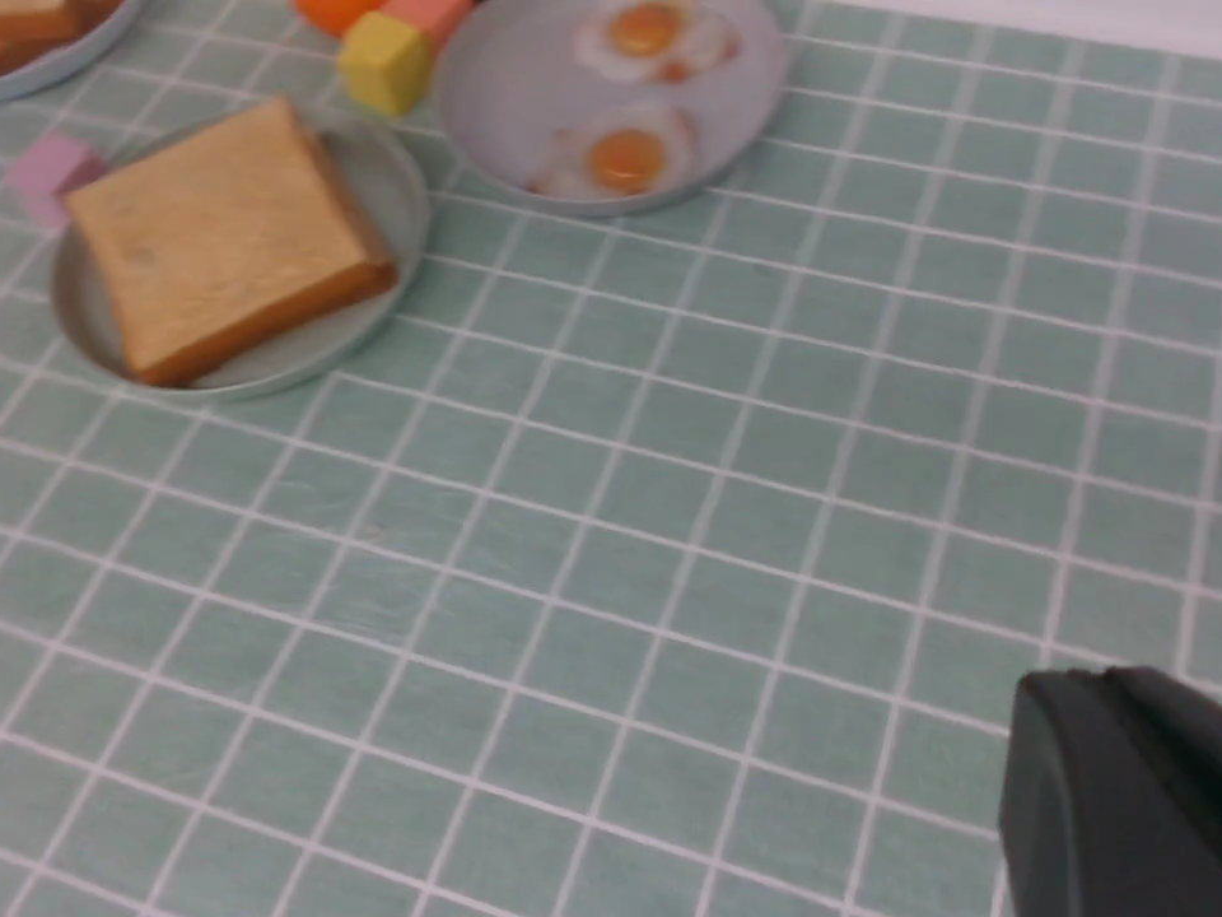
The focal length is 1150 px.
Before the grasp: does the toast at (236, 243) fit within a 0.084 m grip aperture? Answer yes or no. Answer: no
